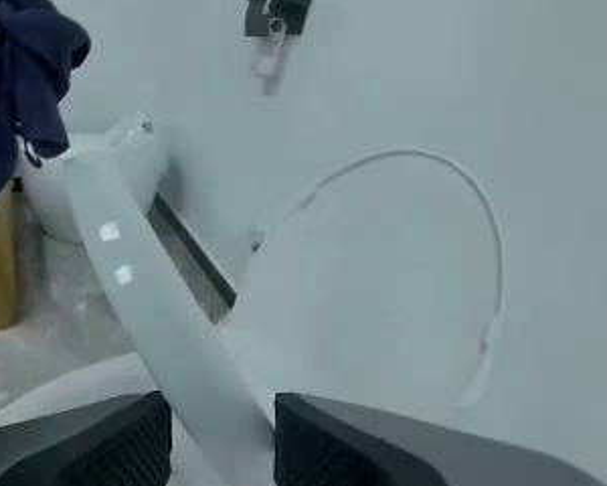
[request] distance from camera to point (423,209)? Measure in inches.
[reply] 13.6 inches.
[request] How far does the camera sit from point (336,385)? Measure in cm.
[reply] 38.9 centimetres.
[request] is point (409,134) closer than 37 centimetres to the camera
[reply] No.
